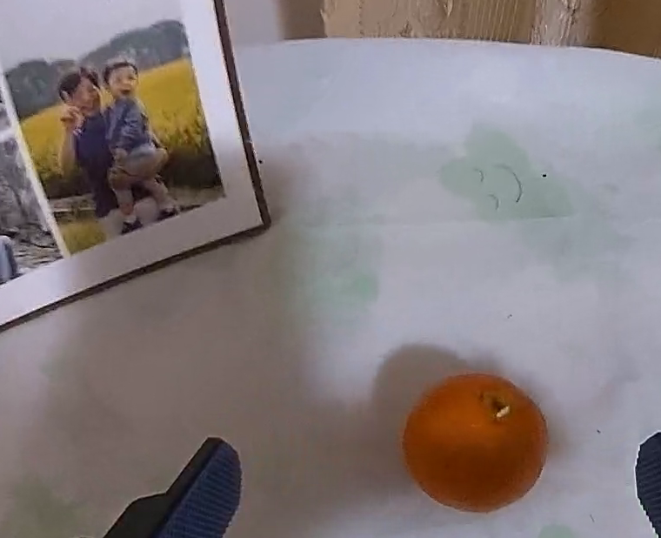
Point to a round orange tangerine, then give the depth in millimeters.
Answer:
[474, 440], 124 millimeters

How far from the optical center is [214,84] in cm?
18.0

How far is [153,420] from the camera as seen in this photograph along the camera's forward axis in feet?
0.549

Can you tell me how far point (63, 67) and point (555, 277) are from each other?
0.194 meters

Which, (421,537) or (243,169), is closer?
(421,537)

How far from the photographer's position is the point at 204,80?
17.9 cm

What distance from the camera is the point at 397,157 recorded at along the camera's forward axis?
236 mm

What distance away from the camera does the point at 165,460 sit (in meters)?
0.158

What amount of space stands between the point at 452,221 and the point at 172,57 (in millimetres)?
124

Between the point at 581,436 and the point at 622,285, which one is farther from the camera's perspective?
the point at 622,285

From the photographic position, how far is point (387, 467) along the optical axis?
15.0 cm

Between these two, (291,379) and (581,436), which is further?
(291,379)

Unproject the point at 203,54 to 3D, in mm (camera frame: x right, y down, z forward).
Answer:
(-47, -74, 173)

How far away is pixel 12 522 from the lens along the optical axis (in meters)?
0.145

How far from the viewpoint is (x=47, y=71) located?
0.517 feet

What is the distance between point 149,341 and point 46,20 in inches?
4.67

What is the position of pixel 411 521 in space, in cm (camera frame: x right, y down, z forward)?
(2.1, 7.2, 14.0)

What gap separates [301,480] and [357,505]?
18 mm
